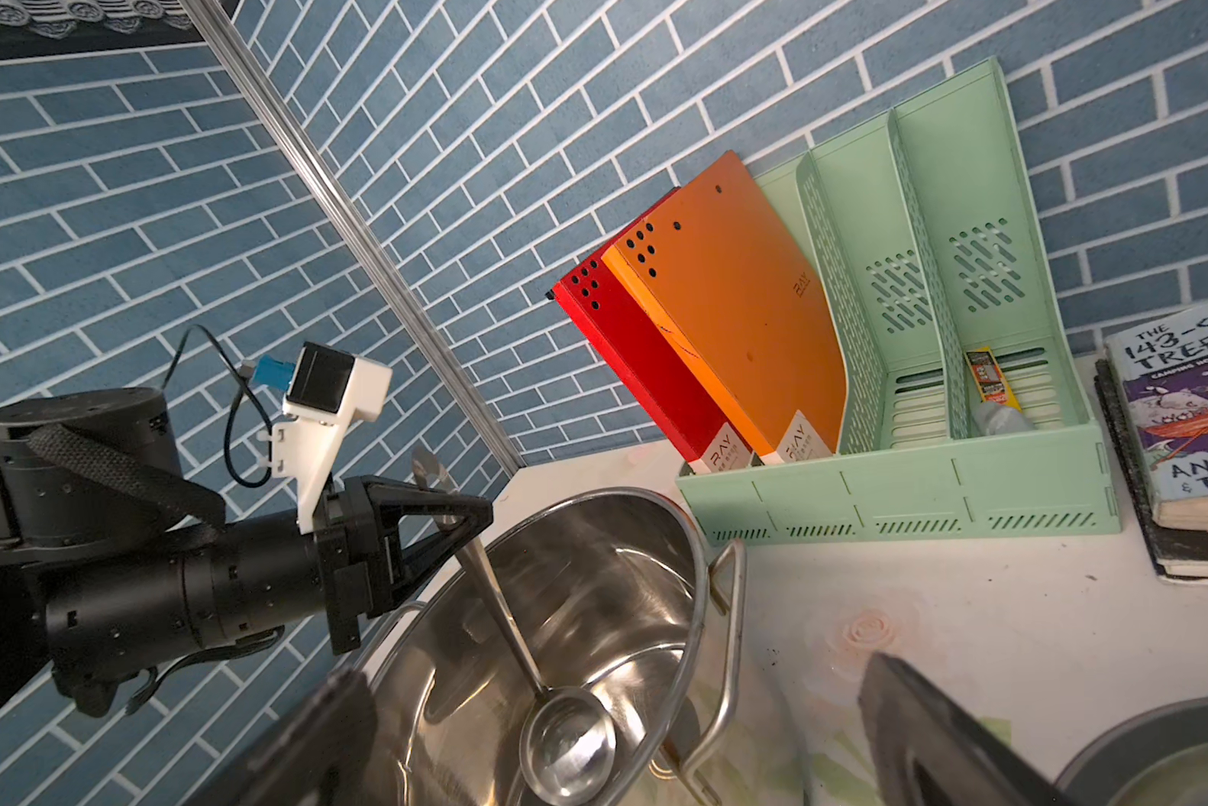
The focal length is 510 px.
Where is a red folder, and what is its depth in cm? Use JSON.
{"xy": [603, 309], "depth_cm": 46.6}
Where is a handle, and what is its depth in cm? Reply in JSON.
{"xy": [730, 606], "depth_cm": 25.9}
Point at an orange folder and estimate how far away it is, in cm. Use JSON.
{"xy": [720, 278], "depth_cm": 46.4}
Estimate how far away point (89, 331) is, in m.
0.643
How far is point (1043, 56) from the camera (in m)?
0.433
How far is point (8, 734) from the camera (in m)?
0.527
